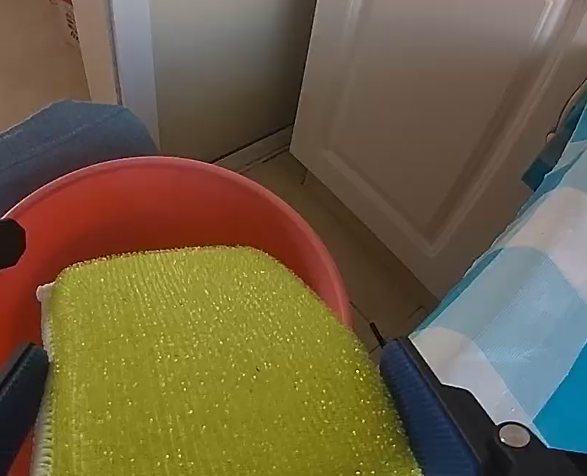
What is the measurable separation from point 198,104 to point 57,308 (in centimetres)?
65.4

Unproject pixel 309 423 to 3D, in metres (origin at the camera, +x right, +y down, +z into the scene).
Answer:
(0.005, 0.042, 0.095)

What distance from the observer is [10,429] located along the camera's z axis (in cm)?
7.7

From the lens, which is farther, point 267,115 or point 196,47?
point 267,115

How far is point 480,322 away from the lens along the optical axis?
13.7 centimetres

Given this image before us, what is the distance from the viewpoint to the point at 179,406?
9.3 centimetres

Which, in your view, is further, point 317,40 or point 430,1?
point 317,40

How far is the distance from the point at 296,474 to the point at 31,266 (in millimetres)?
234

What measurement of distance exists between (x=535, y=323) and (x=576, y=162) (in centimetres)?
12.4

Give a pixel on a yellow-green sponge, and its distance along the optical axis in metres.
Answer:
(216, 390), 0.100 metres

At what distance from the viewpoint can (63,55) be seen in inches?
45.28

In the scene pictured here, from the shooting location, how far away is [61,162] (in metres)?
0.313

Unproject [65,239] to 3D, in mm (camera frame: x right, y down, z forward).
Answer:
(-146, 1, 263)

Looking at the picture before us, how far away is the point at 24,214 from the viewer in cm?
22.2

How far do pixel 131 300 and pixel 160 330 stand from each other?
0.66 inches

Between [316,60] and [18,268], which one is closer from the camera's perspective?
[18,268]

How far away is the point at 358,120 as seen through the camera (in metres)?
0.656

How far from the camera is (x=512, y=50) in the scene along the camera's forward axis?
407 mm
